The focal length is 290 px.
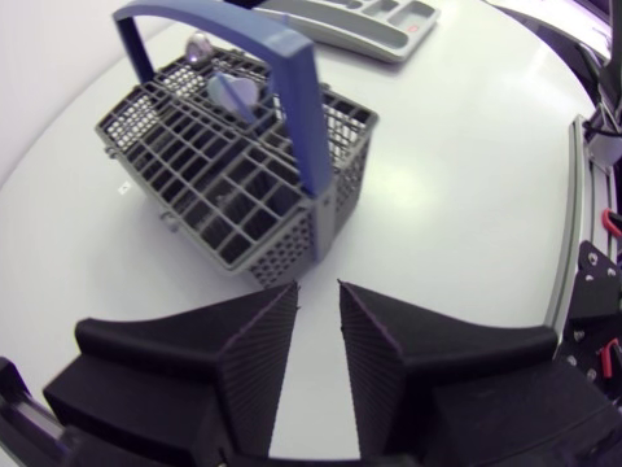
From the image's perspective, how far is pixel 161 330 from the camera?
0.05 m

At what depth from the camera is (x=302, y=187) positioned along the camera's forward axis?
0.18 m

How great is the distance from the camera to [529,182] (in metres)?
0.30

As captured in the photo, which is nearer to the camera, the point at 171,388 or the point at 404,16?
the point at 171,388

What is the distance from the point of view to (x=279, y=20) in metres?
0.41

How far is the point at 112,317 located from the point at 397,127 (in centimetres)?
40.5

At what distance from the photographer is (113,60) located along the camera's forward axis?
475mm

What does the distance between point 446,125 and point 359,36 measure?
0.628 feet

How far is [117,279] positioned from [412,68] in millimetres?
512

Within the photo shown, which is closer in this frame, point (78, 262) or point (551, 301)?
point (551, 301)

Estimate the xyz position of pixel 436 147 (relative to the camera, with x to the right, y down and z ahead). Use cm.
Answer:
(15.4, -10.5, 32.8)

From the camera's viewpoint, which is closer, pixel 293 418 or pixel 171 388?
pixel 171 388

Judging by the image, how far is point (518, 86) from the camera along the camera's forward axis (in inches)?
15.24

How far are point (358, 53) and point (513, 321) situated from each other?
0.45 metres

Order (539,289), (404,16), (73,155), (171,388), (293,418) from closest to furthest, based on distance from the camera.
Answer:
(171,388) → (293,418) → (539,289) → (73,155) → (404,16)

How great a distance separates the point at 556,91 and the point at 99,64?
994mm

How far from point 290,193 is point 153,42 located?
2.040 feet

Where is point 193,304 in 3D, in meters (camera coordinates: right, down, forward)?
(-0.113, 0.070, 0.263)

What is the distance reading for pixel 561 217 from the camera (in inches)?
11.01

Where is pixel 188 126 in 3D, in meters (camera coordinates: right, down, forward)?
(-0.097, -0.082, 0.205)

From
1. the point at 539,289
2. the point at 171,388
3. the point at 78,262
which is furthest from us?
the point at 78,262

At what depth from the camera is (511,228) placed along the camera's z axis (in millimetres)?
278

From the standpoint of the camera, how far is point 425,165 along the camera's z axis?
1.040 ft
